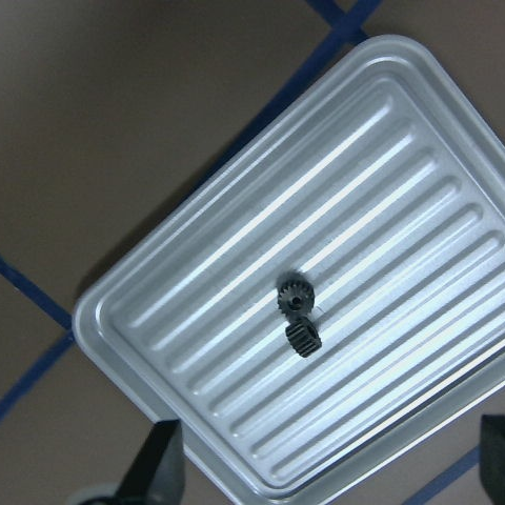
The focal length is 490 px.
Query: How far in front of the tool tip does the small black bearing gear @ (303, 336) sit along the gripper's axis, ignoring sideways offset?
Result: 11.8 centimeters
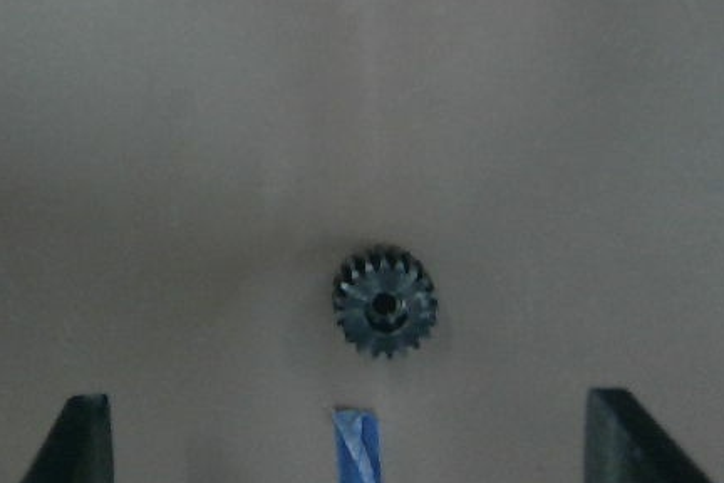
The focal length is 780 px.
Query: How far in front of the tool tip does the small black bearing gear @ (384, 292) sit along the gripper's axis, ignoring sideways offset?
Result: 0.9 centimeters
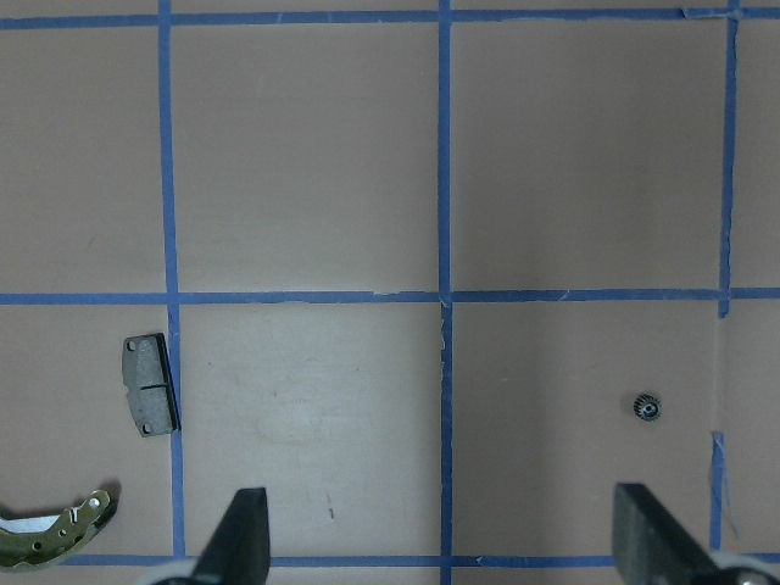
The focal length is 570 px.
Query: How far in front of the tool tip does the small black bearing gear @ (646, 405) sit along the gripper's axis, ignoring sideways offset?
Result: 32.5 centimeters
